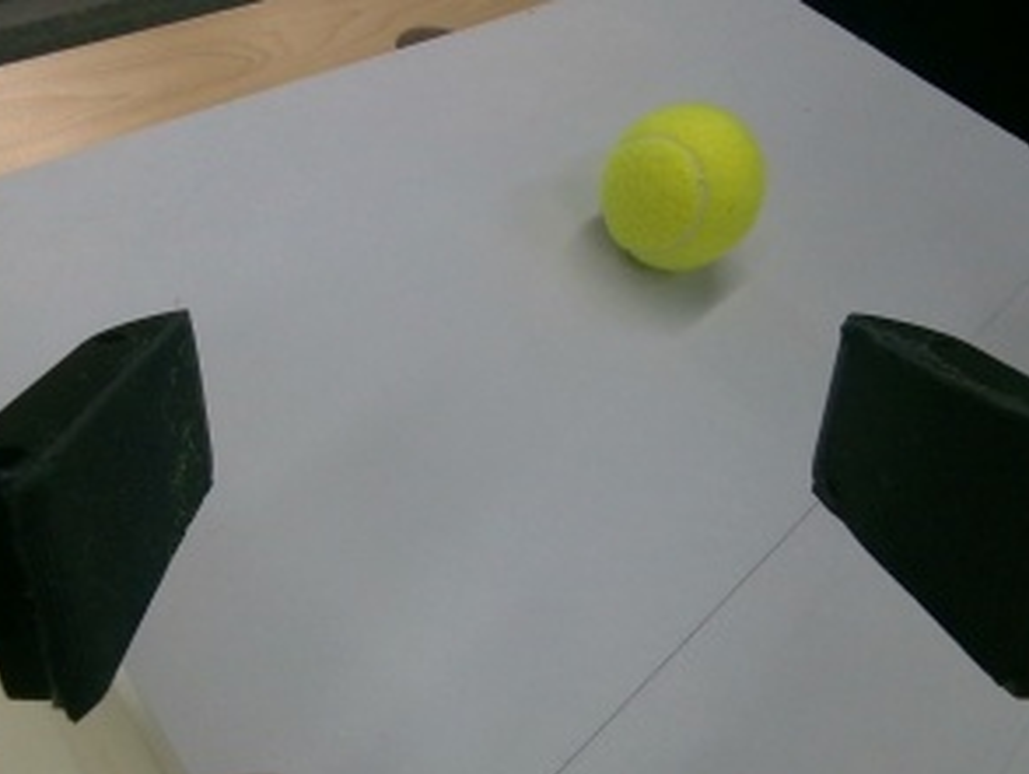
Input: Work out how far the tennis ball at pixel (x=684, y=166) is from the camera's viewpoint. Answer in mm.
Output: ~289mm
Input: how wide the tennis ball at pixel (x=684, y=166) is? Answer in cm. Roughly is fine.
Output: ~6cm
